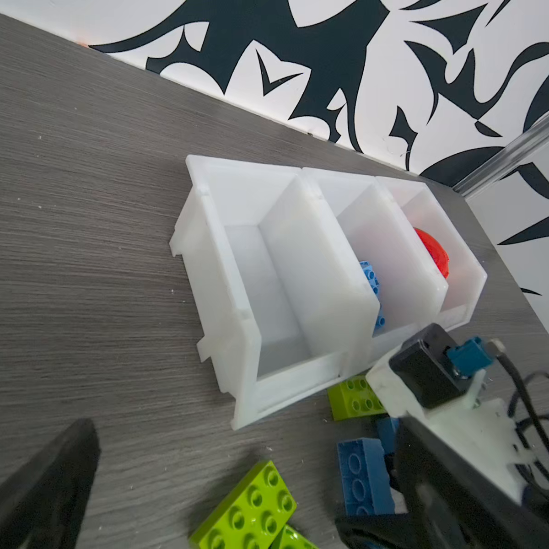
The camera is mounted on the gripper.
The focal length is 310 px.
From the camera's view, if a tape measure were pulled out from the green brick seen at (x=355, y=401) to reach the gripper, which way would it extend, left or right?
left
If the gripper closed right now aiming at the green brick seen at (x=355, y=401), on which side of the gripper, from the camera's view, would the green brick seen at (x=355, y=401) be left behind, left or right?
right
